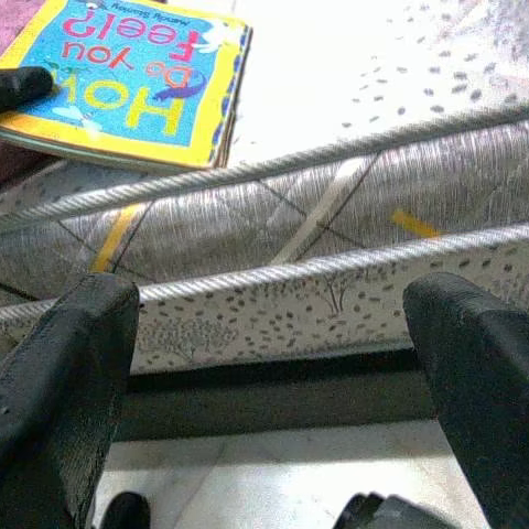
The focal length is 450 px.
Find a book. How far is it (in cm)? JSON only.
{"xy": [148, 72], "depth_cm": 34.2}
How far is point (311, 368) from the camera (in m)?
0.424
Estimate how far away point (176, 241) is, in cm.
30.3
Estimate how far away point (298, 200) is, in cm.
27.6
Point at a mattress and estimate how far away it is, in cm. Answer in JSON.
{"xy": [414, 138], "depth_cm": 25.7}
